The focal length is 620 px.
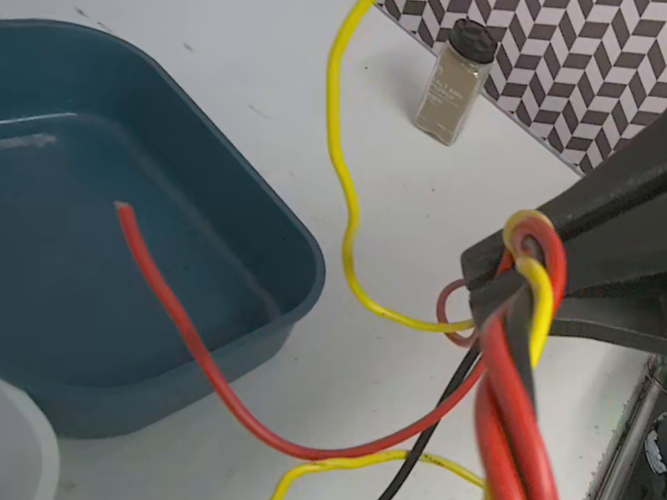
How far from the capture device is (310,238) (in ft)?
1.510

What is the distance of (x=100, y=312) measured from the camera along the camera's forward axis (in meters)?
0.482

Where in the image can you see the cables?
(524,440)

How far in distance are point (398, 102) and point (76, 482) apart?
43.8cm

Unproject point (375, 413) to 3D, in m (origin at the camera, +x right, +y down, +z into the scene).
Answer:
(0.030, 0.110, 0.462)

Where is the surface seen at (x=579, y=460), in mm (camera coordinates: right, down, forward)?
(184, 158, 459)

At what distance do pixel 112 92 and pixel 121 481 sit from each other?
0.859 ft

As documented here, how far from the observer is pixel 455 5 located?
0.744 metres

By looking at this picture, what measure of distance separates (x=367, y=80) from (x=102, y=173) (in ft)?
0.901

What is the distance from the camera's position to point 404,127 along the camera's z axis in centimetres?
67.9

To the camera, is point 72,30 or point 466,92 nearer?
point 72,30

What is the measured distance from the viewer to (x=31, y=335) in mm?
465

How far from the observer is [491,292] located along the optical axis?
156 millimetres

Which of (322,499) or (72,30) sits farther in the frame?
(72,30)

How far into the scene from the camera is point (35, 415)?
1.195 feet

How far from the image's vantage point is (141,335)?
1.564 ft

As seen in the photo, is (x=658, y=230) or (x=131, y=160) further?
(x=131, y=160)

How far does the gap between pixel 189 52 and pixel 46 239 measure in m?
0.227
